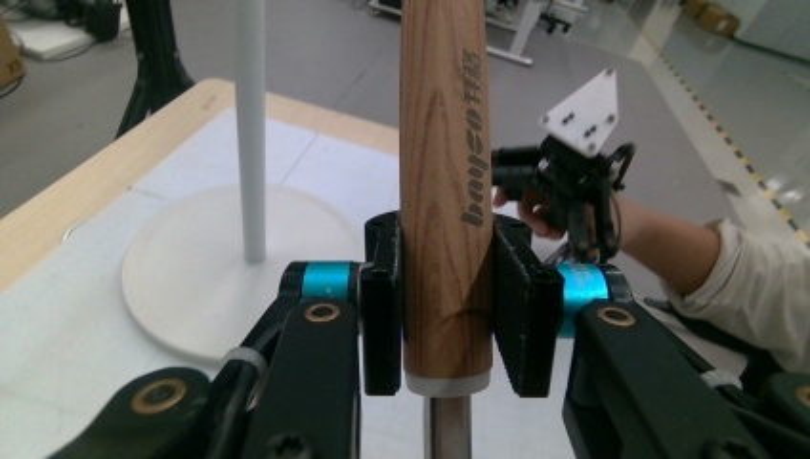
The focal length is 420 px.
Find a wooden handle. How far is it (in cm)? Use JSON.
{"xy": [446, 174], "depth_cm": 9.3}
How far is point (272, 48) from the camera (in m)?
2.210
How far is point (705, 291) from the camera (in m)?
0.428
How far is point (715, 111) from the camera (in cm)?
308.1
